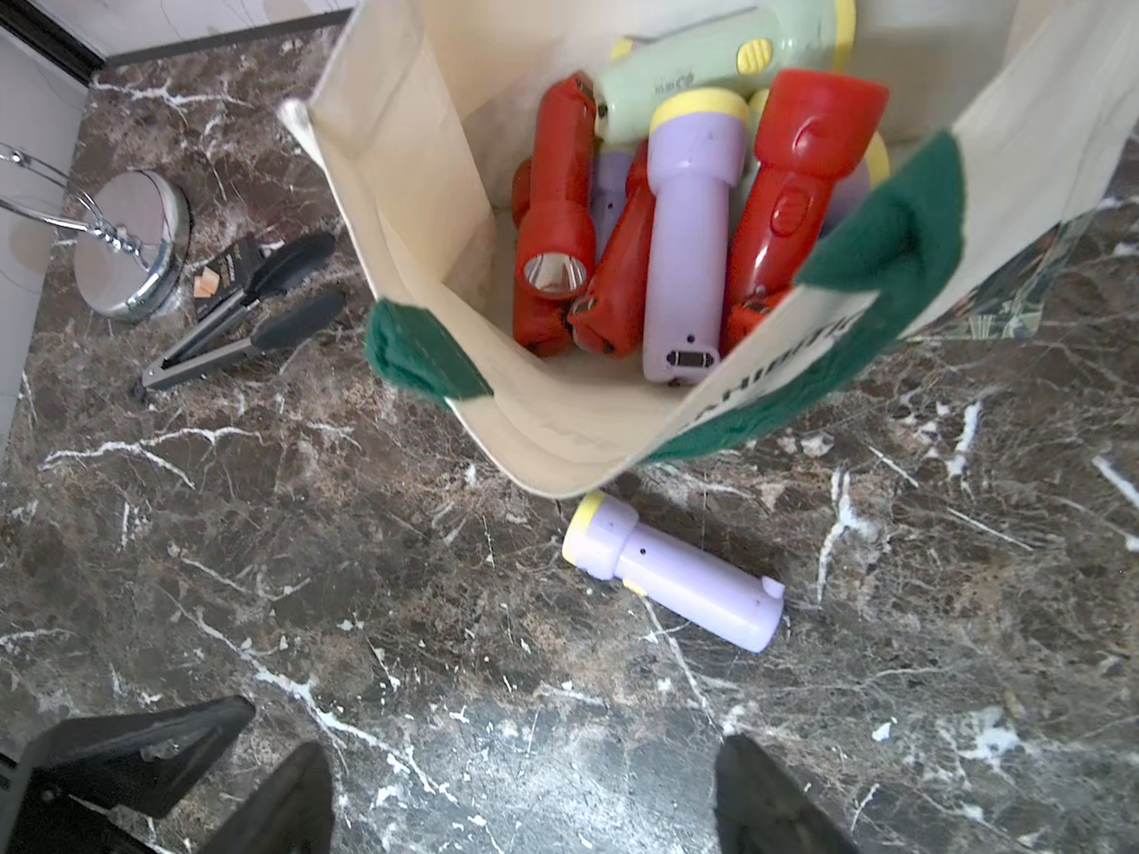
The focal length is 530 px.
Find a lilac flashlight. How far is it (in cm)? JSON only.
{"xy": [731, 603], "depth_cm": 28.2}
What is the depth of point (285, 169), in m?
0.488
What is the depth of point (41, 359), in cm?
58.7
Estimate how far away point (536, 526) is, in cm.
36.2
